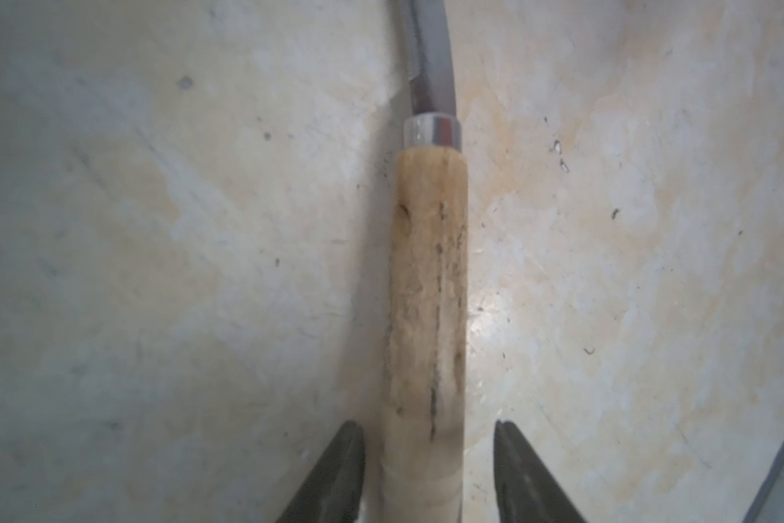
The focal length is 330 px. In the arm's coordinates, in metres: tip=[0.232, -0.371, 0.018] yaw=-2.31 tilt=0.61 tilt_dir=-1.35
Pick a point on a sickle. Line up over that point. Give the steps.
Sickle: pixel (425, 266)
Going straight down, the gripper lands at: (419, 432)
Offset right in the image ~ -0.005 m
Offset up in the image ~ 0.046 m
Image right, in the arm's axes = (cos(yaw), sin(yaw)) = (cos(-2.31), sin(-2.31)) = (-0.674, -0.739)
Image up, in the arm's axes = (-sin(yaw), cos(yaw)) = (0.739, -0.674)
Move = offset right * image right + offset up * image up = -0.005 * (-0.674, -0.739) + 0.046 * (0.739, -0.674) = (0.037, -0.027) m
New position = tip + move = (0.232, -0.371) + (0.037, -0.027) = (0.269, -0.398) m
Distance to move = sqrt(0.037**2 + (-0.027)**2) = 0.046 m
Lined up before moving (within 0.02 m)? 0.046 >= 0.02, so no
